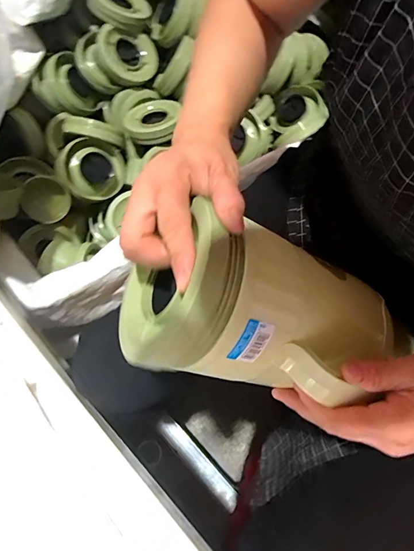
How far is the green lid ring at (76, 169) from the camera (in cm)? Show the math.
Edges: (54, 169), (125, 169)
Physical size ≈ 15.9 cm
Apparent size = 125 − 54 = 71 px
Focal length ≈ 370 px
Distance = focal length × physical size ÷ apparent size = 370 × 15.9 ÷ 71 = 82.9 cm
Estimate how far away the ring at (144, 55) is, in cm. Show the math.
Edges: (96, 55), (158, 55)
Physical size ≈ 14.5 cm
Apparent size = 158 − 96 = 62 px
Distance = focal length × physical size ÷ apparent size = 370 × 14.5 ÷ 62 = 86.5 cm
